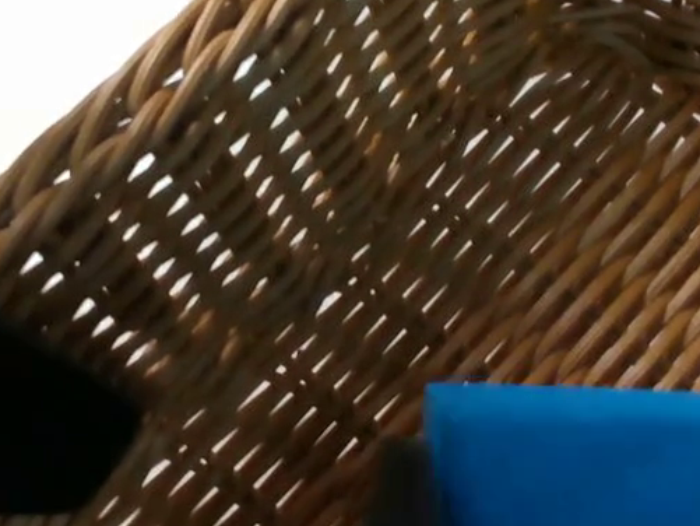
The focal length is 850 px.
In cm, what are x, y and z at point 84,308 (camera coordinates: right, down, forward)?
(-4.9, 0.8, 15.5)

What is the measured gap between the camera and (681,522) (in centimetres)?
11.0

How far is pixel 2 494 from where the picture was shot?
0.131 metres

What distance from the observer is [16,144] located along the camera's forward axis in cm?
30.3

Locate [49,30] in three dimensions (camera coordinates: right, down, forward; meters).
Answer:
(-0.115, -0.089, 0.323)

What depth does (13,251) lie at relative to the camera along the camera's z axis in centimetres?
13.9

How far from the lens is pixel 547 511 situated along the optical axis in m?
0.111

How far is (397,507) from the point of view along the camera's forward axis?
0.093 m

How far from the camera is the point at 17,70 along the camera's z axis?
31.6cm

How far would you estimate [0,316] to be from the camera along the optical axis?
12.2 cm

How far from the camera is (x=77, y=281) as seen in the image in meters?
0.153
